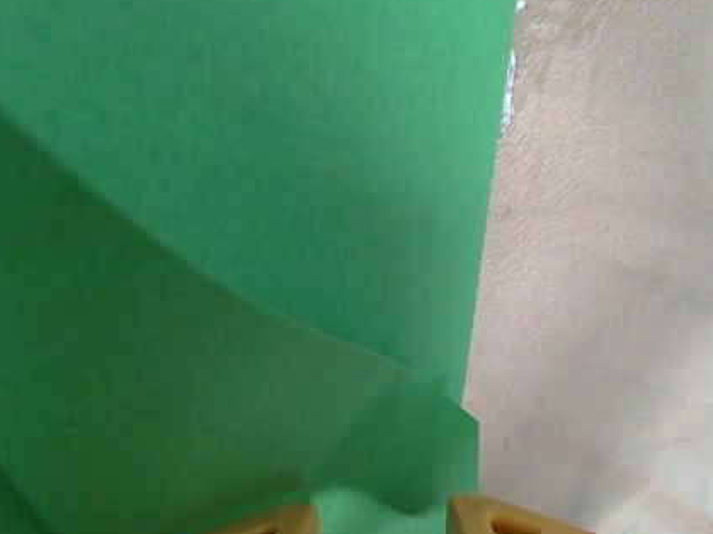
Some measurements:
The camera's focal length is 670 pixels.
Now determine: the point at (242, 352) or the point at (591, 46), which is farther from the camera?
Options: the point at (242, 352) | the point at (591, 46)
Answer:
the point at (591, 46)
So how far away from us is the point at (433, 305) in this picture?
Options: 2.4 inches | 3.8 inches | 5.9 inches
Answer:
3.8 inches
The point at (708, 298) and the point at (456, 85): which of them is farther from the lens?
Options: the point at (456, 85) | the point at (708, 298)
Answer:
the point at (708, 298)
